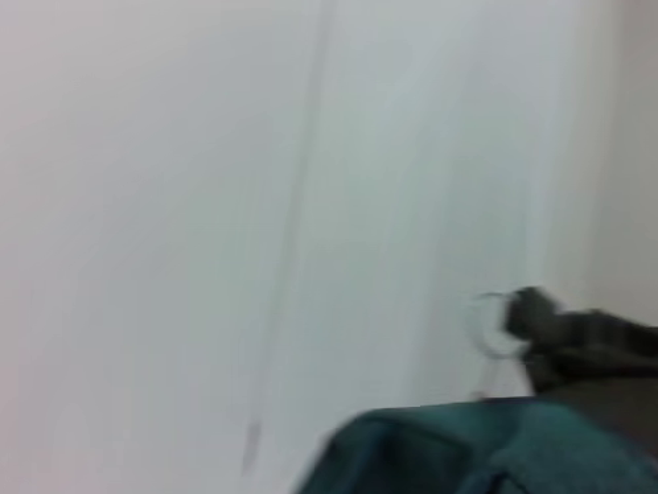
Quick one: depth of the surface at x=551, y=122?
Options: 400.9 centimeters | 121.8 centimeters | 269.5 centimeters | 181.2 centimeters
121.8 centimeters
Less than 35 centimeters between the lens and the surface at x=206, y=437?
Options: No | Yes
No
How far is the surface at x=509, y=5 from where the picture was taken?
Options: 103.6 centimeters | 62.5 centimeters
103.6 centimeters
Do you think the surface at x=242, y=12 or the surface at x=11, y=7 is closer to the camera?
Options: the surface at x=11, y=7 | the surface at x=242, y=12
the surface at x=11, y=7
